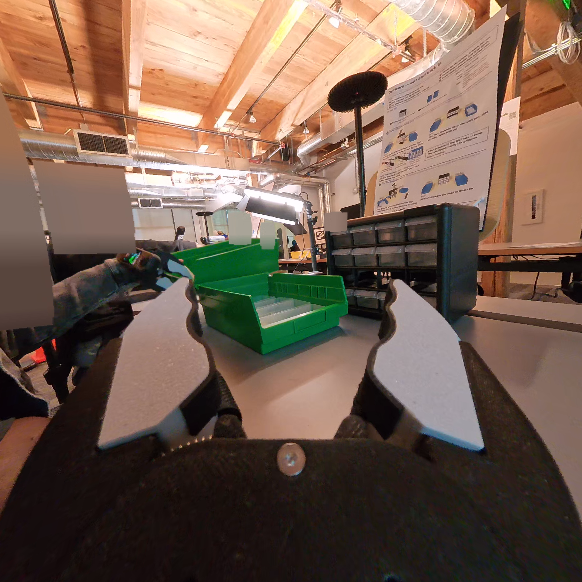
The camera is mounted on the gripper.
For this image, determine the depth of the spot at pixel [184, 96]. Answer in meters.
3.915 m
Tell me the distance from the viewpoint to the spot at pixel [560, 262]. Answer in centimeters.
136.1 cm
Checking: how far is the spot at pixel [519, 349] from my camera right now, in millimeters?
340 mm
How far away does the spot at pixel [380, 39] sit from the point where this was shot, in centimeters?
252.6 cm
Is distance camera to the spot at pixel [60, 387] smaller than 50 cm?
nope
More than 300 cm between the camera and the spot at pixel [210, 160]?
yep
